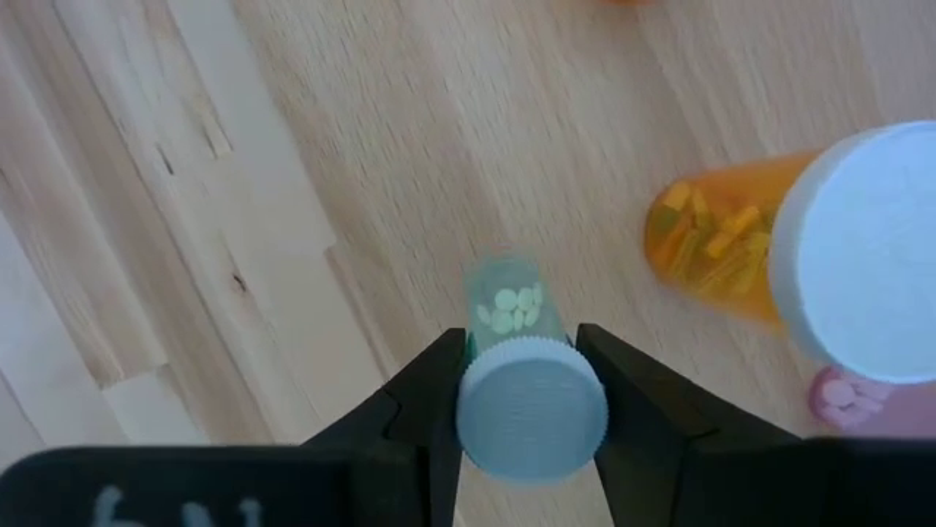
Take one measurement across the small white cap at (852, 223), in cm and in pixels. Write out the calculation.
True span ≈ 3.8 cm
Endpoints: (852, 138), (852, 371)
Apparent span = 371 − 138 = 233 px
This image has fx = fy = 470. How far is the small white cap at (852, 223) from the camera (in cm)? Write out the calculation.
Distance from the camera = focal length × true span ÷ apparent span = 470 × 3.8 ÷ 233 = 7.7 cm
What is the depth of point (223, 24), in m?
0.26
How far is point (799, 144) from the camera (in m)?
0.14
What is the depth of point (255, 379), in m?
0.28
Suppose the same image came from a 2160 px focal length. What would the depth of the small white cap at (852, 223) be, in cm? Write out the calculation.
Distance from the camera = focal length × true span ÷ apparent span = 2160 × 3.8 ÷ 233 = 35.2 cm
